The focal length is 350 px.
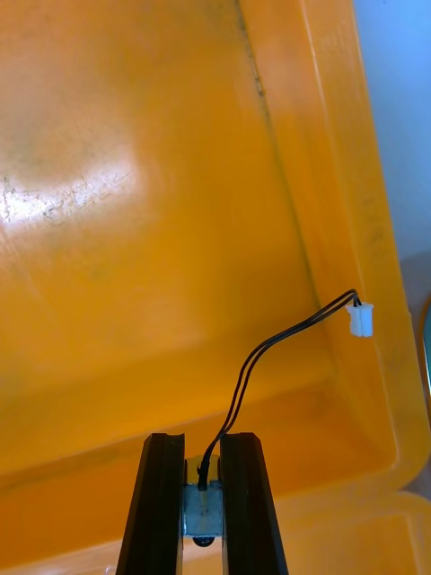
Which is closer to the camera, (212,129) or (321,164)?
(321,164)

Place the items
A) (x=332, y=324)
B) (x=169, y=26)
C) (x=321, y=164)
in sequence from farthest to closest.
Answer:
(x=332, y=324) → (x=169, y=26) → (x=321, y=164)

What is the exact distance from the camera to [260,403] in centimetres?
22.9

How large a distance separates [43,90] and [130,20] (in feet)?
0.172

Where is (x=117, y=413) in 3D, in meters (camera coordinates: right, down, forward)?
(-0.059, 0.089, 0.232)

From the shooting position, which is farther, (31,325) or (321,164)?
(31,325)

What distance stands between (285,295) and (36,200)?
146 millimetres

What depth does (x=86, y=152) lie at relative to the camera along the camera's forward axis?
0.178m

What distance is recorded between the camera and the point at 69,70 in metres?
0.166

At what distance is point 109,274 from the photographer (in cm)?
20.0

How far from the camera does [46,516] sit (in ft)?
0.690

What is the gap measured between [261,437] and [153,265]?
118 mm

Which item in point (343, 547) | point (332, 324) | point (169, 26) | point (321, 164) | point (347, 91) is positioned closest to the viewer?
point (347, 91)

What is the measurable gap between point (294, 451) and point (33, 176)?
0.201 meters

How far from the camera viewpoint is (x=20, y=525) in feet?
0.690

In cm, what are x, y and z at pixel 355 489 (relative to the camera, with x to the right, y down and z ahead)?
(7.2, 10.2, 16.9)

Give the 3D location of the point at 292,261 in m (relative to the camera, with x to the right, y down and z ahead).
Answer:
(0.048, -0.010, 0.199)

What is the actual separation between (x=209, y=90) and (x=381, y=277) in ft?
0.384

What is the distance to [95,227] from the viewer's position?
0.627 feet

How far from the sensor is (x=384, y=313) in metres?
0.137

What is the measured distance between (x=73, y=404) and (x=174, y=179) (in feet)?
0.519

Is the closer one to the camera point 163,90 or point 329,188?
point 329,188

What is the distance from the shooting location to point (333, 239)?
14.9 centimetres
